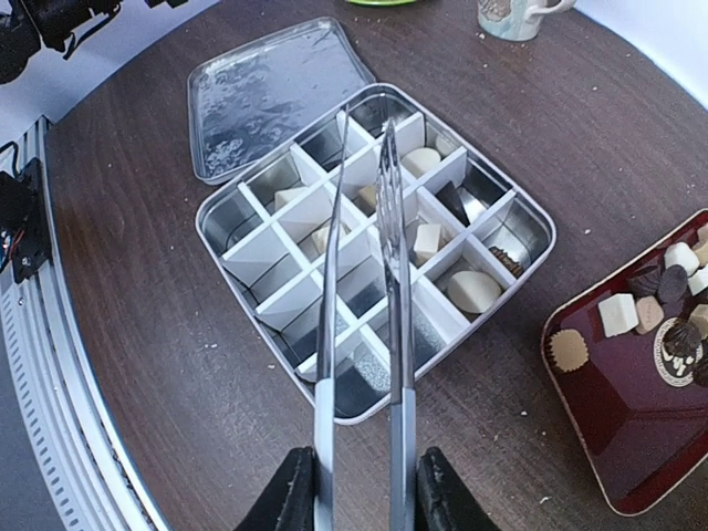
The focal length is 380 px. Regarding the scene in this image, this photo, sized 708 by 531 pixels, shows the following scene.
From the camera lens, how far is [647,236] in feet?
0.839

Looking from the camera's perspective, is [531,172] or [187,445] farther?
[531,172]

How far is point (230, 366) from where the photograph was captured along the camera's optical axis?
26.5 centimetres

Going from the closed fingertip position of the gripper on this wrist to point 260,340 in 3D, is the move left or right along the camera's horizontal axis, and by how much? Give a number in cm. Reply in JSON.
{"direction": "left", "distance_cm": 7.6}

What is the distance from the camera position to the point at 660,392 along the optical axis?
21.1 centimetres

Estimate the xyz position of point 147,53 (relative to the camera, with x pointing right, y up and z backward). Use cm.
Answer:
(-31.9, 31.4, -44.1)

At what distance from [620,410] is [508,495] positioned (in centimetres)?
10.2

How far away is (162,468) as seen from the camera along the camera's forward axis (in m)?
0.241

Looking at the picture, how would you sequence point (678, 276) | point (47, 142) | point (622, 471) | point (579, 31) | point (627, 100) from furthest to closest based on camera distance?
point (47, 142) → point (579, 31) → point (627, 100) → point (678, 276) → point (622, 471)

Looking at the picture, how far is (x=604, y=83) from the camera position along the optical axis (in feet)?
1.041

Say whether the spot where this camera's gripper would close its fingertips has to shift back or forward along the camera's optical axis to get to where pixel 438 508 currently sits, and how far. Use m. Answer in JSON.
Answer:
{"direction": "back", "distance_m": 0.028}

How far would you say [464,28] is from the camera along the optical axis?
0.366 meters

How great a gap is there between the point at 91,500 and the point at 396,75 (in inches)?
19.87

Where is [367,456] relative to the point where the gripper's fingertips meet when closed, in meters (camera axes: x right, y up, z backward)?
(0.004, -0.077, -0.140)

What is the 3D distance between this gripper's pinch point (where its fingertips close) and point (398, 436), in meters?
0.014

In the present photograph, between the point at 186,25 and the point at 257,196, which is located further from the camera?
the point at 186,25

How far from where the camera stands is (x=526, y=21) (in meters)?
0.319

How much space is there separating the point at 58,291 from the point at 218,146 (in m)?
0.238

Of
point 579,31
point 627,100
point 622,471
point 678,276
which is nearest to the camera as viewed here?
point 622,471

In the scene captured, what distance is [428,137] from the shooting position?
0.280 meters

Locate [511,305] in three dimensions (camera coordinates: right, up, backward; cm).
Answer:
(11.0, -3.1, -25.5)

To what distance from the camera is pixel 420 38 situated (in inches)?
14.36

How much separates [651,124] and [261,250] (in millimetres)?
402

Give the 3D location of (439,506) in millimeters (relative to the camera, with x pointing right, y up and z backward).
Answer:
(16, -50, -65)

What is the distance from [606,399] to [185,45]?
62.1cm

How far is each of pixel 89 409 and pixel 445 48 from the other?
20.07 inches
